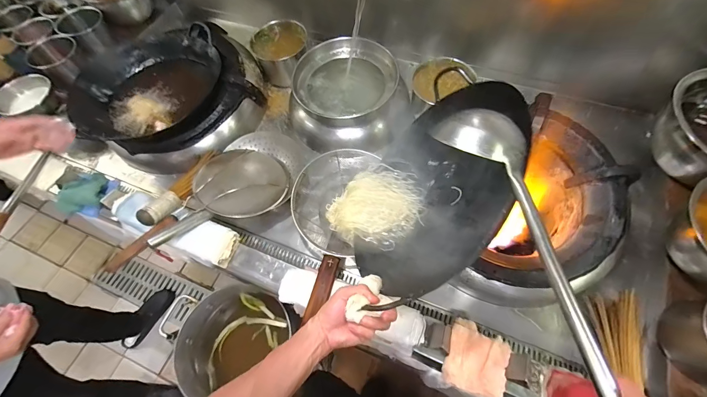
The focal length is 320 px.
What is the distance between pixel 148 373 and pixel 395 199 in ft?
4.65

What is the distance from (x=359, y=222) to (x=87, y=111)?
893mm

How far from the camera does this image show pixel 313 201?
0.91 meters

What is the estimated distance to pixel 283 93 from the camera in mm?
1126

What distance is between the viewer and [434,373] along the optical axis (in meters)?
0.69

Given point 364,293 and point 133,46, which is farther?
point 133,46

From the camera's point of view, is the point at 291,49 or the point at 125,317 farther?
the point at 125,317

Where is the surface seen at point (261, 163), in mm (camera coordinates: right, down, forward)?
(-267, -102, 933)

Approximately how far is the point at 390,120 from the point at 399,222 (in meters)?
0.38

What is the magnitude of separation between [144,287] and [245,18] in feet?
4.35

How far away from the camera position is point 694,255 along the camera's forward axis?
2.192 feet

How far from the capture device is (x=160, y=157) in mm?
975

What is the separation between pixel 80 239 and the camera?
168.4cm

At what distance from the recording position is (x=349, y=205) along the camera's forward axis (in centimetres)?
78.6

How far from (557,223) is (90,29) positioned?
1.59 meters

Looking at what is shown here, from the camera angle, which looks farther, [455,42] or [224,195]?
[455,42]

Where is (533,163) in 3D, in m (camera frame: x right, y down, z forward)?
(0.482, -0.093, 0.857)

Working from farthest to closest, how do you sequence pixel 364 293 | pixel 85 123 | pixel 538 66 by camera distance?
pixel 538 66
pixel 85 123
pixel 364 293

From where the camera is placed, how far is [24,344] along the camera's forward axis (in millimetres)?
627

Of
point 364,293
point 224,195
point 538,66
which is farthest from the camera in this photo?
point 538,66

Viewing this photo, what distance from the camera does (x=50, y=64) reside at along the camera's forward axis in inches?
40.19

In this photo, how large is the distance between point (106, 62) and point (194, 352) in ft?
3.00

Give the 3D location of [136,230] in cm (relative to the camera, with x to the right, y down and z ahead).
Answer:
(-58.9, 8.7, 86.7)
